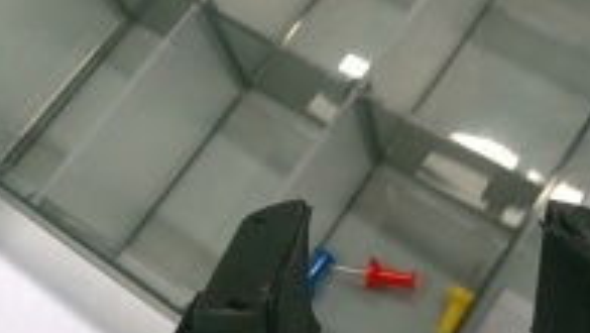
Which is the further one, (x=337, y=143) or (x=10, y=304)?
(x=10, y=304)

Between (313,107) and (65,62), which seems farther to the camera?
(65,62)

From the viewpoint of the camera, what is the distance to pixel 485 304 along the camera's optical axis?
0.13 m

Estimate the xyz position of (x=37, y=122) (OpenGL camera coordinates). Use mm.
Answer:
(-78, 13, -215)

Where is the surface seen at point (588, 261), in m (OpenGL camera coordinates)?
(0.037, -0.012, -0.077)

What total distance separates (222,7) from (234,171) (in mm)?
46

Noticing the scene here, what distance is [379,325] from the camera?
170 millimetres

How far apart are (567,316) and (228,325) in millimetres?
44

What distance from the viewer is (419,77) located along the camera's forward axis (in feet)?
0.59

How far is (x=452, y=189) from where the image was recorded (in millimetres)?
171

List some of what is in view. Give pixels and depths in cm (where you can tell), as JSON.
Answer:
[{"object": "blue pin", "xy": [322, 270]}, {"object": "yellow pin", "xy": [455, 313]}, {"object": "red pin", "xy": [385, 276], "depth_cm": 17.1}]

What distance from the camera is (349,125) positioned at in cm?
15.7

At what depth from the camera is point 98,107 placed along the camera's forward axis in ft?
0.71

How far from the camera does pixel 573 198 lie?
136 millimetres

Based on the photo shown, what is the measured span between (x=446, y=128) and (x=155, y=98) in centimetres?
8.0

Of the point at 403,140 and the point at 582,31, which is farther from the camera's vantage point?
the point at 582,31

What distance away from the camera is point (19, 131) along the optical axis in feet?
0.69
